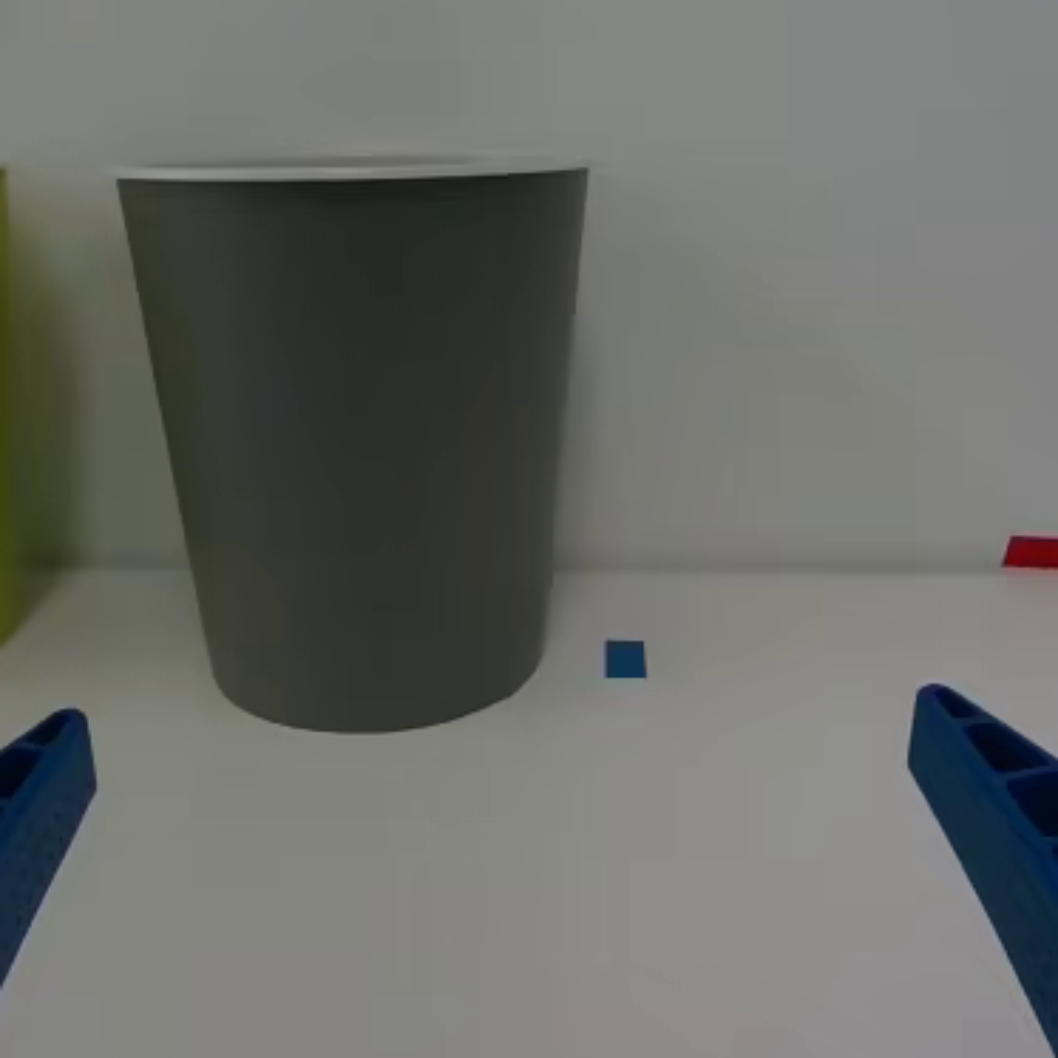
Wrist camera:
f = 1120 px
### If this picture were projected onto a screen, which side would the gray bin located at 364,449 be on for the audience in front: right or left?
left

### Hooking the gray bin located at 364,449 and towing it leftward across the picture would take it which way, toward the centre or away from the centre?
away from the centre

